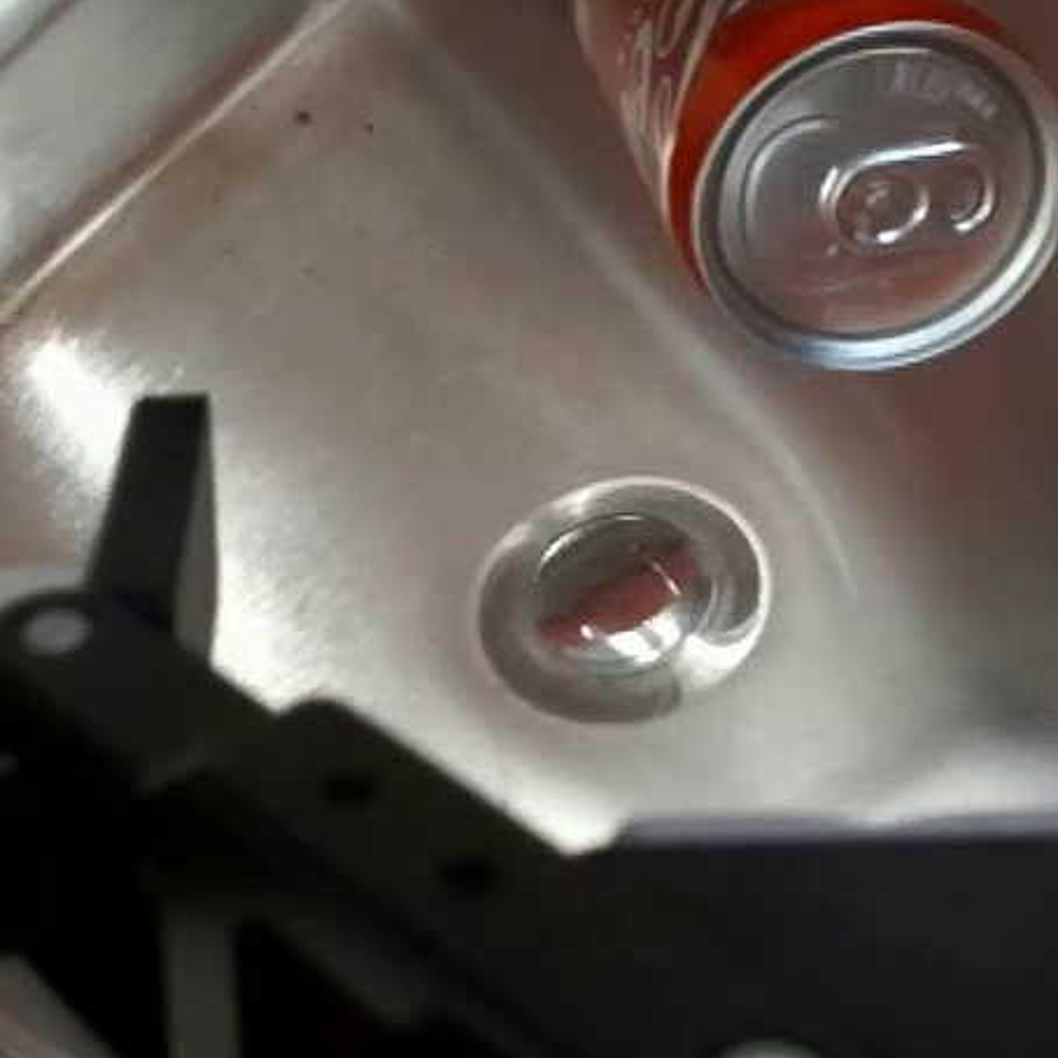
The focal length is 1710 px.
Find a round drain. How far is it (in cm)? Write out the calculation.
Location: (621, 588)
Edges: (481, 601), (765, 601)
Apparent size = 765 - 481 = 284 px
Actual size ~ 6.7 cm
Depth = focal length * actual size / apparent size = 1710 * 6.7 / 284 = 40.3 cm
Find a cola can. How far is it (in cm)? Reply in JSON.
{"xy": [837, 110], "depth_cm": 23.6}
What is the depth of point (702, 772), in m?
0.422
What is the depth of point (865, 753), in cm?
41.9
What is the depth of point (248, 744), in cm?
9.7
